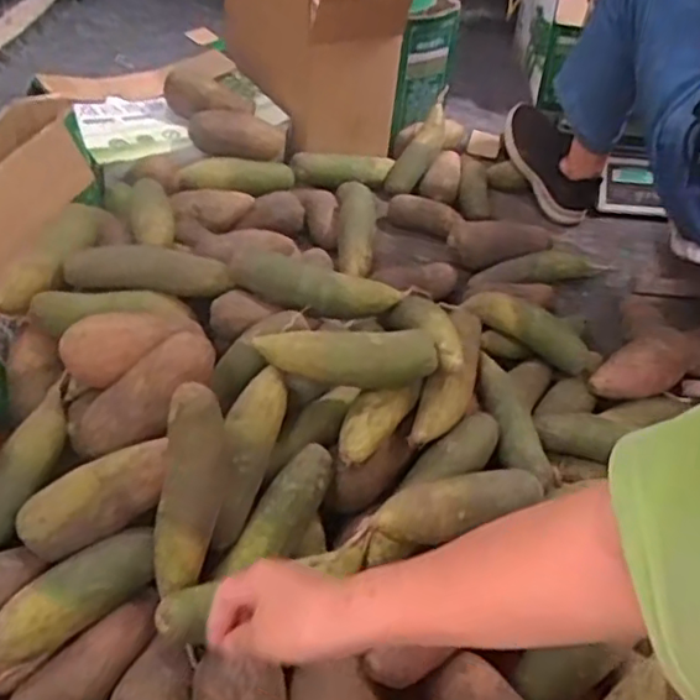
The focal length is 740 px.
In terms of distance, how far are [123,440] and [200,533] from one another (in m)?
0.125

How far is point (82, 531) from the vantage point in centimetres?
68.2

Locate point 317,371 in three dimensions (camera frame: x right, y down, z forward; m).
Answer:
(-0.034, 0.022, 0.766)

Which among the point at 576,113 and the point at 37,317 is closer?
the point at 37,317

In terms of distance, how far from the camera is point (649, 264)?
1.300 m

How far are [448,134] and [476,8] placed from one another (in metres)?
0.817

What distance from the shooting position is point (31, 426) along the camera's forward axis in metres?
0.754

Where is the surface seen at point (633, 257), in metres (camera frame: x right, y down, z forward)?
(0.504, -0.164, 1.310)

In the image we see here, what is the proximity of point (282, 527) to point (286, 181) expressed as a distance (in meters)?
0.710

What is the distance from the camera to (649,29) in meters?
0.989

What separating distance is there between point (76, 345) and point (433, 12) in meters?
0.949

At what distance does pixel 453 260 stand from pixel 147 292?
20.99 inches

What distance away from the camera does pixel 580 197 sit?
4.427 ft

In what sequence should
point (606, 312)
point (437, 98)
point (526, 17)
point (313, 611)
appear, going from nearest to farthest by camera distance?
point (313, 611) → point (606, 312) → point (437, 98) → point (526, 17)

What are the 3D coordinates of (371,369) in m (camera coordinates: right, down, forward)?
(0.022, 0.020, 0.755)

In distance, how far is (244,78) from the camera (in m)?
1.349

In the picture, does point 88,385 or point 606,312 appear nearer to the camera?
point 88,385

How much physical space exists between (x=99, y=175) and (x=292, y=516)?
66.2cm

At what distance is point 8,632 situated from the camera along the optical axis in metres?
0.631

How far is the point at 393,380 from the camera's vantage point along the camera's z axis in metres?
0.771

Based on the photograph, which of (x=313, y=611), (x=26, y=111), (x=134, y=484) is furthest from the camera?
(x=26, y=111)

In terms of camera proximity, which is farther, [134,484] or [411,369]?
[411,369]

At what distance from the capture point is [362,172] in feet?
4.508
